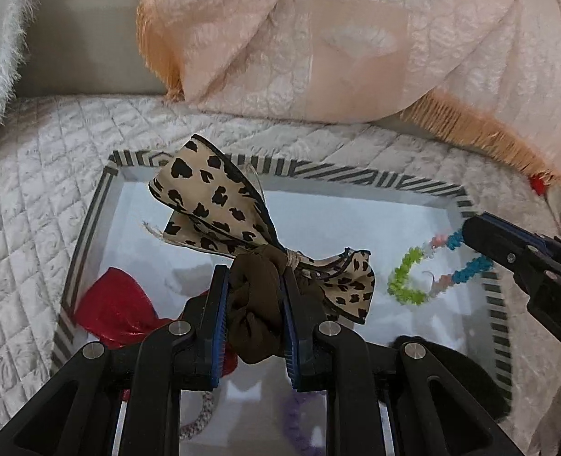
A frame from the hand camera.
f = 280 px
Work out how far the peach fringed blanket at (348, 23) is from the camera's viewpoint. Measure in centimetres. Answer in a sentence.
That's 21.5 centimeters.
Work out how far the spot at (407, 88) is from the camera's viewpoint. Measure in centimetres. Answer in a sentence.
That's 24.8 centimeters.
Work out how far the leopard-print fabric bow at (218, 200) is from the camera's viewpoint. Measure in centimetres. Answer in a sentence.
That's 11.7 centimeters.
